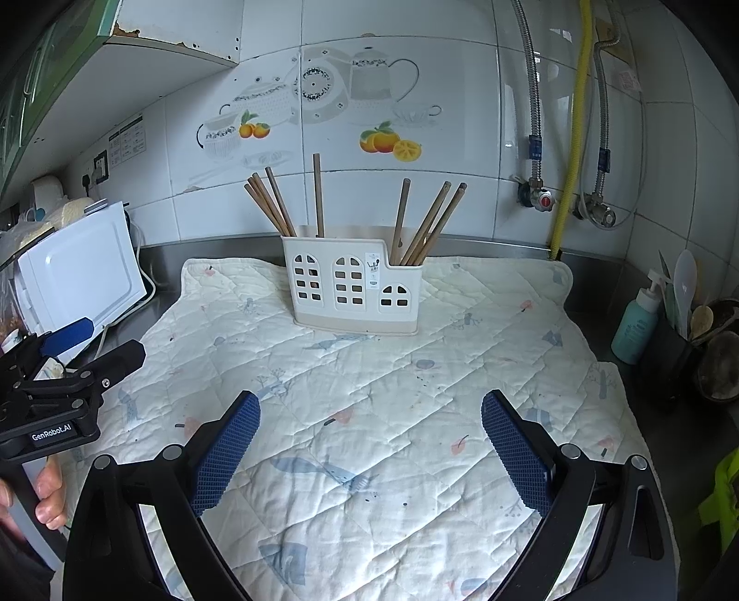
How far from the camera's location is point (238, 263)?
0.507 metres

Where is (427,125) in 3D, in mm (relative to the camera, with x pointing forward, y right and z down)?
(372, 93, -298)

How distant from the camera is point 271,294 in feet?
1.706

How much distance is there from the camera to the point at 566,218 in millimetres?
392

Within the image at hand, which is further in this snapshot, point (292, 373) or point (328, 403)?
point (292, 373)

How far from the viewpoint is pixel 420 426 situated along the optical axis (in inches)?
10.69

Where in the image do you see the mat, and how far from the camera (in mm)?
[392, 438], 260 mm

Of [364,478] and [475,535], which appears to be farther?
[364,478]

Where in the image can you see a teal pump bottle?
(634, 326)

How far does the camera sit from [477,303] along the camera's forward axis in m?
0.468

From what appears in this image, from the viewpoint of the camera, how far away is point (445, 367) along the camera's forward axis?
0.347 meters

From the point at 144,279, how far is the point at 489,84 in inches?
33.05

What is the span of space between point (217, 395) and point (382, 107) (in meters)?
0.480

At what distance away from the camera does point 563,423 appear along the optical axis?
0.811 ft

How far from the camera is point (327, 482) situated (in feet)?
0.718

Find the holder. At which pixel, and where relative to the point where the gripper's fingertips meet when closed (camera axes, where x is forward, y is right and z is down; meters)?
[354, 287], offset (0.253, -0.021, -0.072)

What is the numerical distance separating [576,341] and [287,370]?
440mm

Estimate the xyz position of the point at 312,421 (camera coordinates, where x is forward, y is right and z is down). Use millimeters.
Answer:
(280, -59, 113)

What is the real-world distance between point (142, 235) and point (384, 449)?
0.745 m

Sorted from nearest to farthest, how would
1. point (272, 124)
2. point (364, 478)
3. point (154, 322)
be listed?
point (364, 478) → point (272, 124) → point (154, 322)
